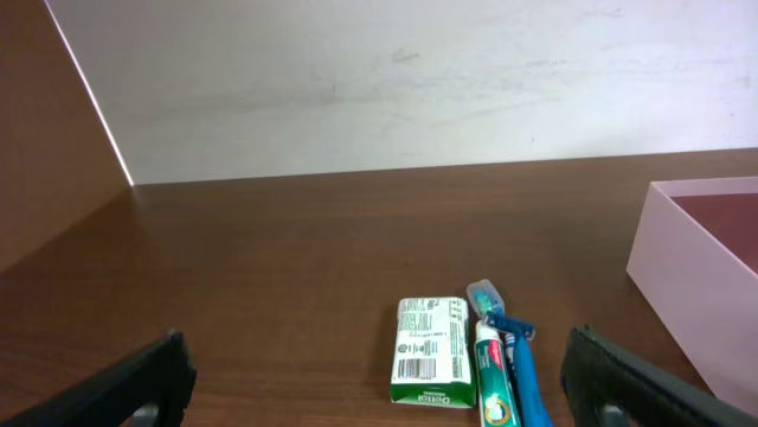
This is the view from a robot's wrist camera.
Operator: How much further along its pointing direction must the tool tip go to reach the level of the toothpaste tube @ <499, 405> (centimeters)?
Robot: Approx. 9.4 centimeters.
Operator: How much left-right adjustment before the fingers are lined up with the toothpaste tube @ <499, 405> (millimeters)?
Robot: 76 millimeters right.
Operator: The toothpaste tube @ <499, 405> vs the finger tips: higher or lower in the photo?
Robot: Lower.
